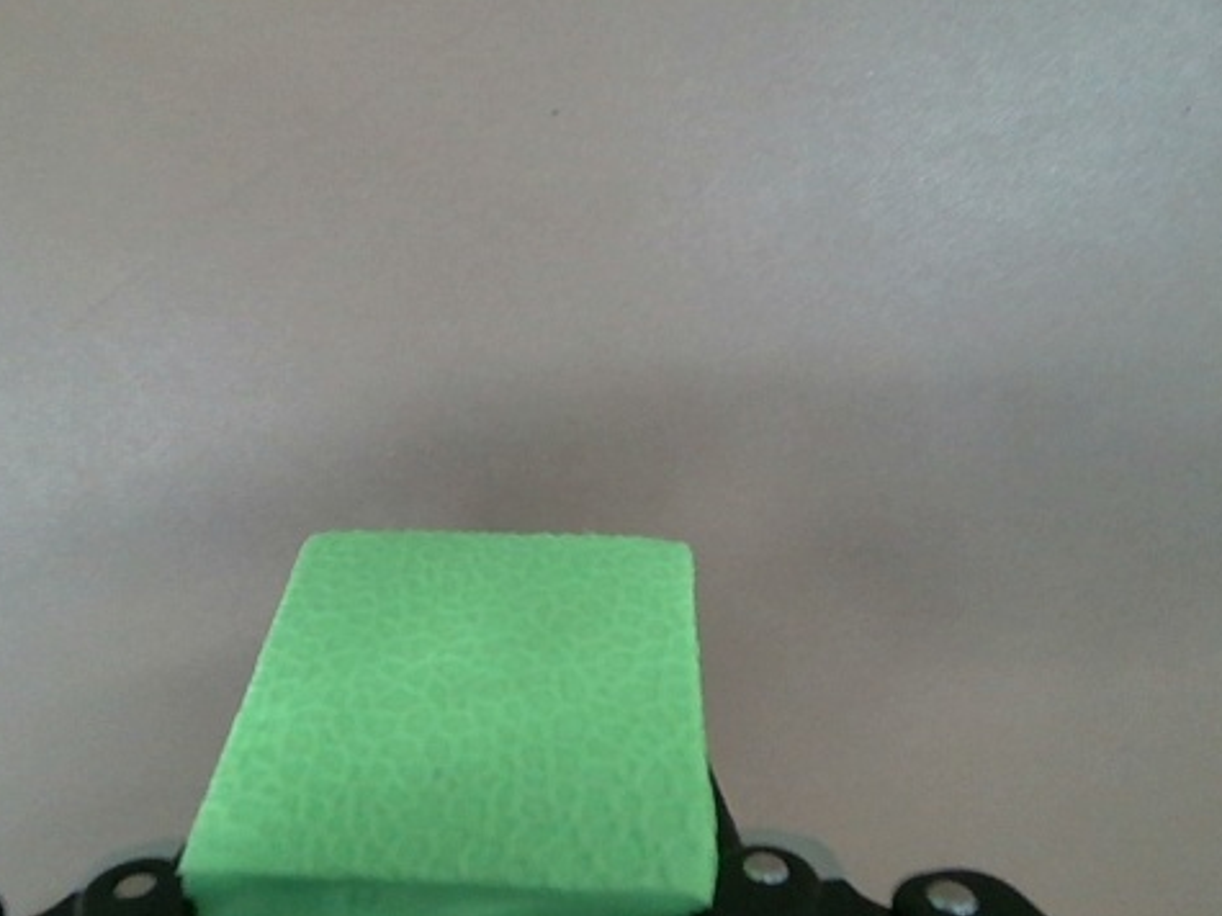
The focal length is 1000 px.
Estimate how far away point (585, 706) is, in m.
0.121
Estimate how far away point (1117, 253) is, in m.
0.260
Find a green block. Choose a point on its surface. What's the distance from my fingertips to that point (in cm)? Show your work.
Where the fingertips would meet: at (481, 770), depth ~ 16.4 cm
Green block: at (456, 827), depth ~ 10.6 cm
Forward = object depth - fingertip depth = 10.6 - 16.4 = -5.8 cm
Right of the fingertips ~ 0.1 cm
Down from the fingertips ~ -1.5 cm
Straight-line distance = sqrt(forward**2 + right**2 + down**2) = sqrt((-5.8)**2 + 0.1**2 + (-1.5)**2) = 6.0 cm
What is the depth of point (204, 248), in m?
0.306
